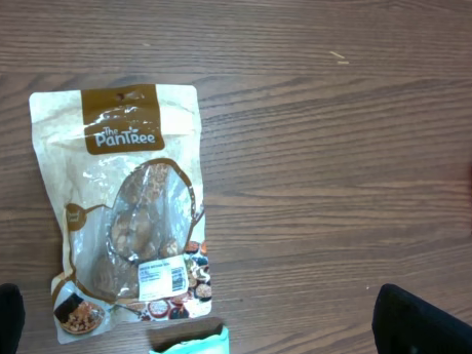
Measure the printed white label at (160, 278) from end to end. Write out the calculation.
Physical size ≈ 4.6 cm
Endpoints: (138, 283), (186, 273)
Size in pixels = √((186 - 138)² + (283 - 273)²) = 49 px
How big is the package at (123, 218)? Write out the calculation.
Physical size ≈ 21.7 cm
Endpoints: (113, 88), (132, 320)
Size in pixels = √((132 - 113)² + (320 - 88)²) = 233 px
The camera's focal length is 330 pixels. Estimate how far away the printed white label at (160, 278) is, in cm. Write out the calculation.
Depth = focal length × physical size / size in pixels = 330 × 4.6 / 49 = 31.0 cm
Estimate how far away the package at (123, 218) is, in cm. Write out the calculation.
Depth = focal length × physical size / size in pixels = 330 × 21.7 / 233 = 30.7 cm
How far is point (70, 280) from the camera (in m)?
0.294
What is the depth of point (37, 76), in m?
0.307
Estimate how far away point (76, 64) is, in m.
0.314
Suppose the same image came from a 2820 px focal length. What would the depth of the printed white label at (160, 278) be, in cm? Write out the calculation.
Depth = focal length × physical size / size in pixels = 2820 × 4.6 / 49 = 264.7 cm
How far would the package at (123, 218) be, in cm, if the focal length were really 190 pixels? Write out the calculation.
Depth = focal length × physical size / size in pixels = 190 × 21.7 / 233 = 17.7 cm
